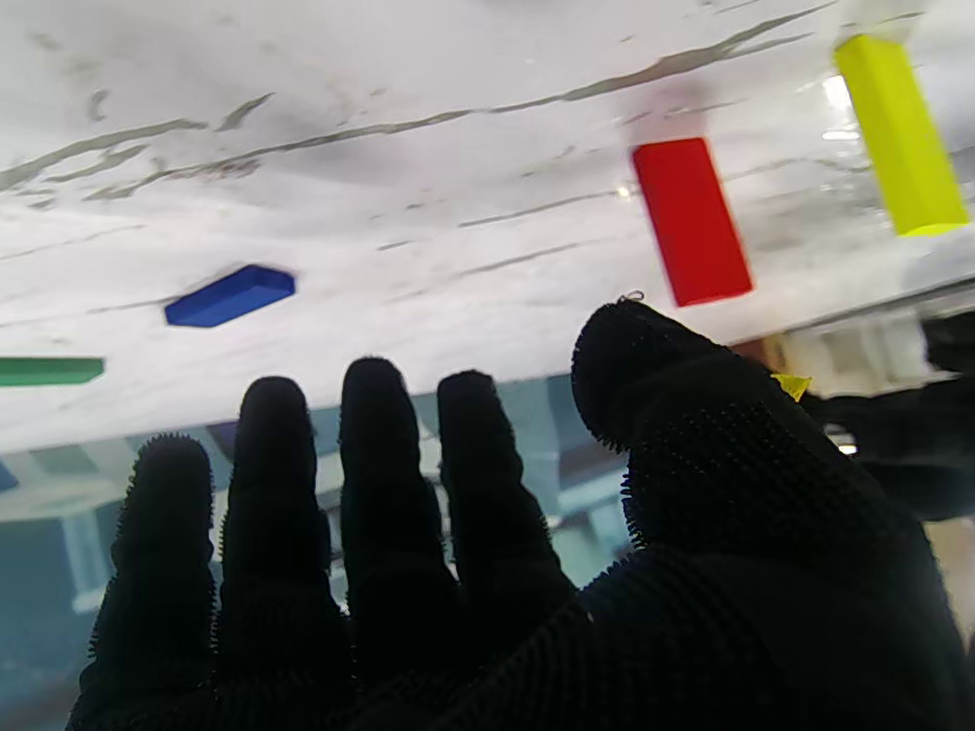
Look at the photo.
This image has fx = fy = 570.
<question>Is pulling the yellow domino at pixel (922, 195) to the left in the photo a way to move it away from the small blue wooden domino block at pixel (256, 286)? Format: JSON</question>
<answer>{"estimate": "no"}</answer>
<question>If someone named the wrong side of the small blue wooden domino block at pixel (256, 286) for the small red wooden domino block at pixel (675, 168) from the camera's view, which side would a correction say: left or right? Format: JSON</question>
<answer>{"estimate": "right"}</answer>
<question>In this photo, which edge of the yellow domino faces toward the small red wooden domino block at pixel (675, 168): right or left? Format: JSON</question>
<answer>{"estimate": "left"}</answer>
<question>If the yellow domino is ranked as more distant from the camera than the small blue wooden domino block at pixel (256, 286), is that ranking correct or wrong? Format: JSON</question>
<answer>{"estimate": "wrong"}</answer>
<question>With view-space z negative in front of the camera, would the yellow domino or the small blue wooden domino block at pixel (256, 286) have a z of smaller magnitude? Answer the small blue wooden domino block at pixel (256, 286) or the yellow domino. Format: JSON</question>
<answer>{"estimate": "the yellow domino"}</answer>
